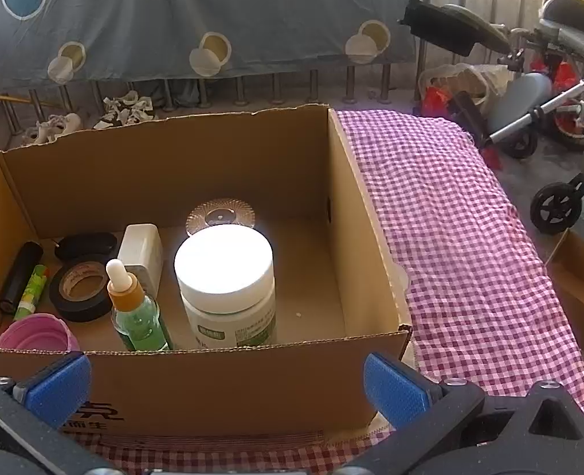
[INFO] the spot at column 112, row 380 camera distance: 18.1 cm.
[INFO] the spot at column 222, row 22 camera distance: 131.9 cm.
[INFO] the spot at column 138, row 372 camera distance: 17.6 cm.
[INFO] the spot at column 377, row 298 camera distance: 21.4 cm.
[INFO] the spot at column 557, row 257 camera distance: 92.1 cm.
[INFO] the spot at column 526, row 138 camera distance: 125.3 cm.
